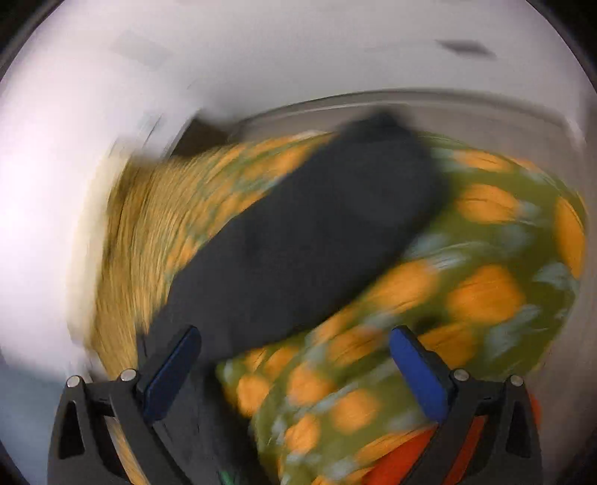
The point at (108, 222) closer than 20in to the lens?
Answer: No
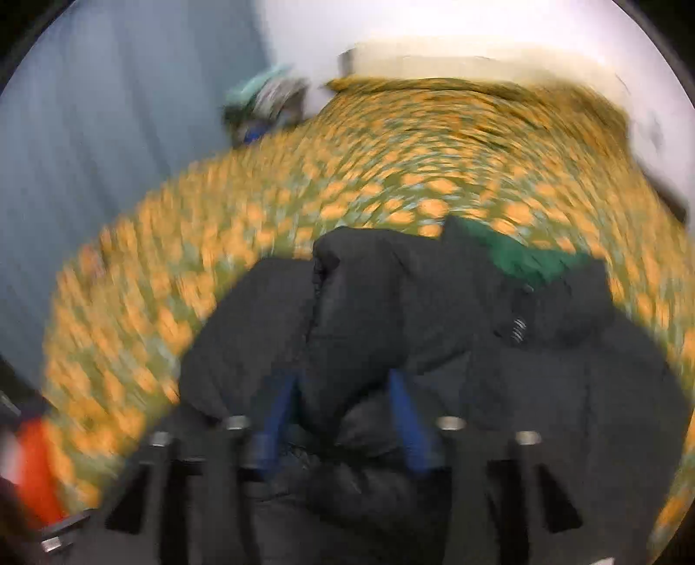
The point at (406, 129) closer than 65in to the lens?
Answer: Yes
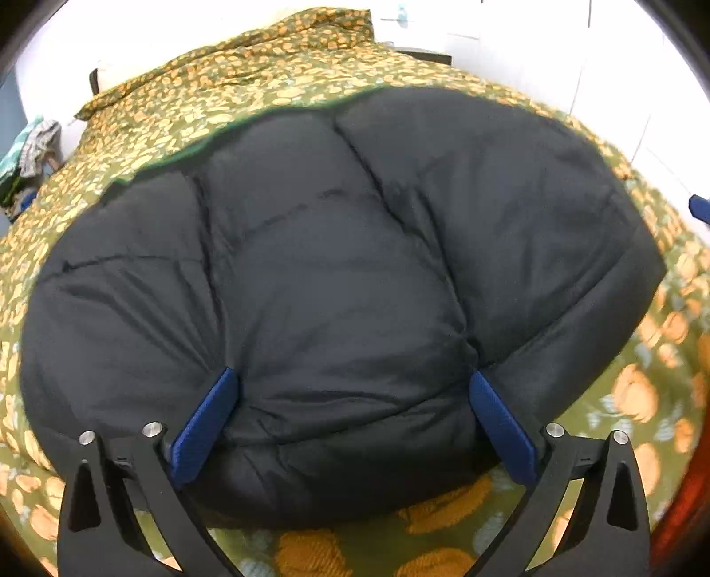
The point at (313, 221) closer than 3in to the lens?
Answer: No
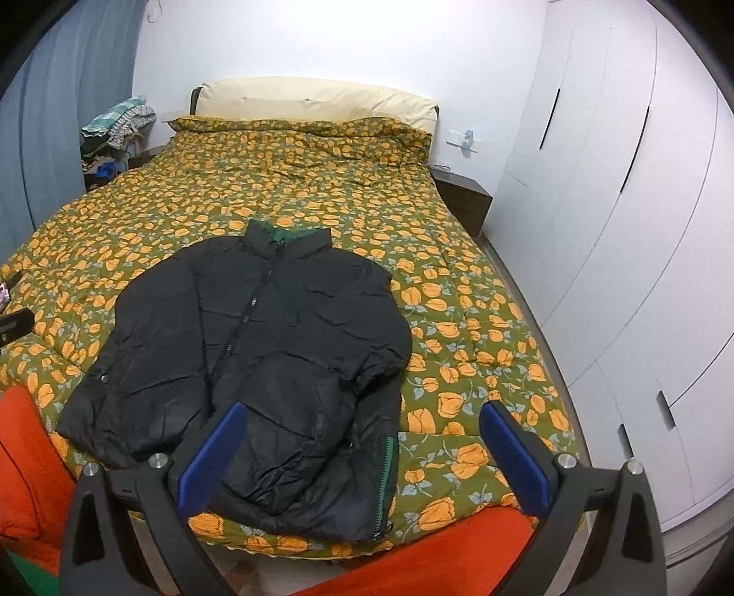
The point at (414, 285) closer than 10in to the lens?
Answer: No
